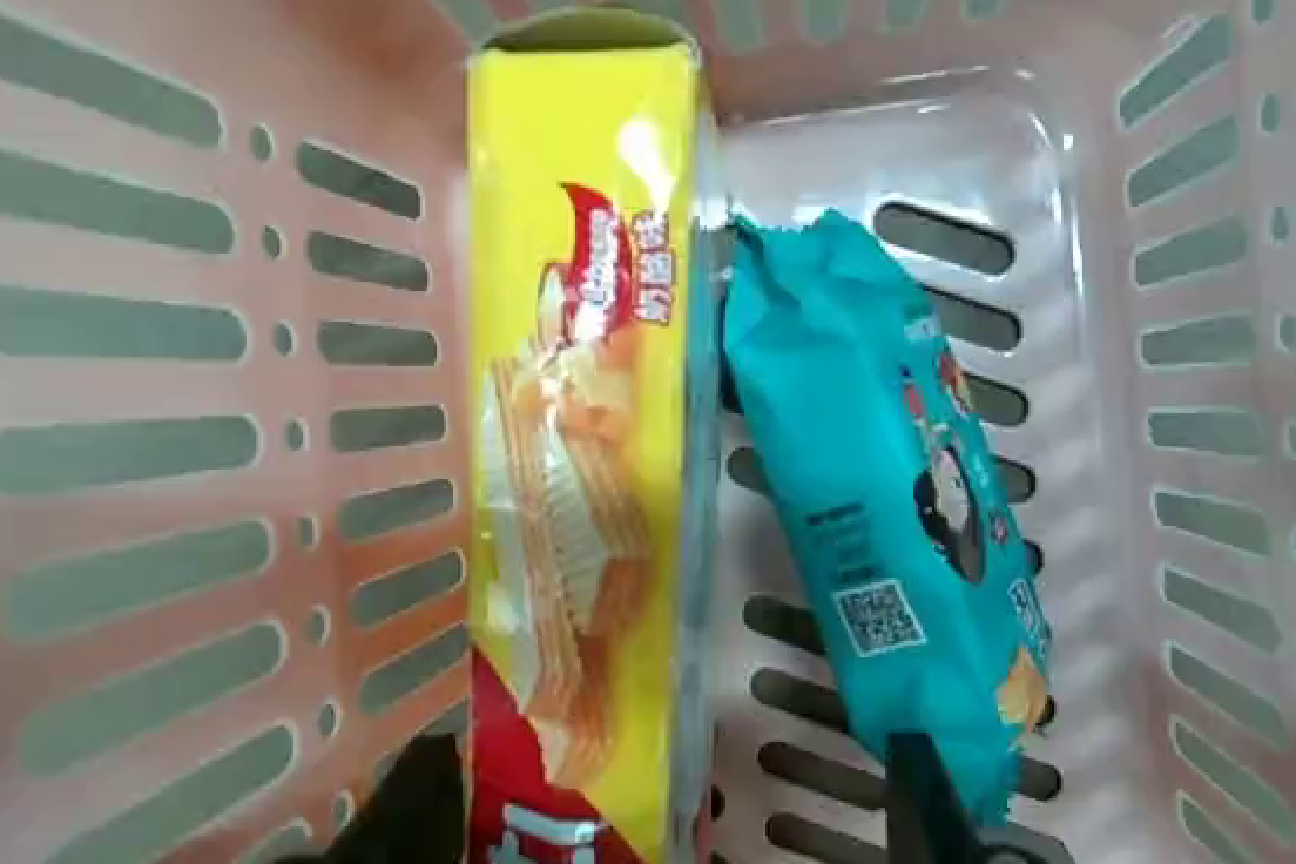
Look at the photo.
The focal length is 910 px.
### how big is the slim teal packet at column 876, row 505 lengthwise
12cm end to end.

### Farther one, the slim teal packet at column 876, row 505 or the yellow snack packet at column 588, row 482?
I think the slim teal packet.

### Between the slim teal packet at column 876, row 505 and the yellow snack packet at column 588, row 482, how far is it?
roughly 7cm

